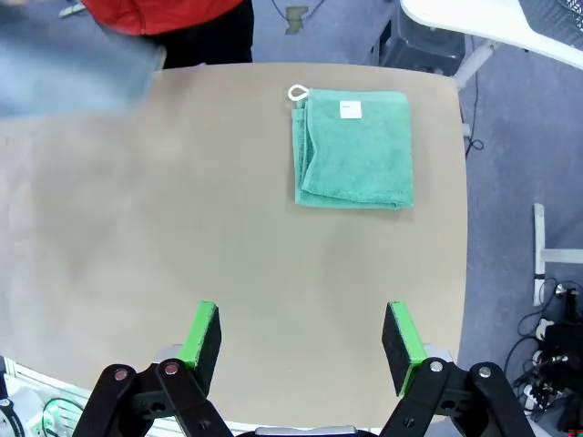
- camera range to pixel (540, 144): 135.9 centimetres
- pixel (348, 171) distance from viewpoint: 46.6 centimetres
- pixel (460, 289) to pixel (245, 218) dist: 35.5 centimetres
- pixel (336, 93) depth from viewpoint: 48.7 centimetres
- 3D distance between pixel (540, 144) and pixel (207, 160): 170.8 centimetres
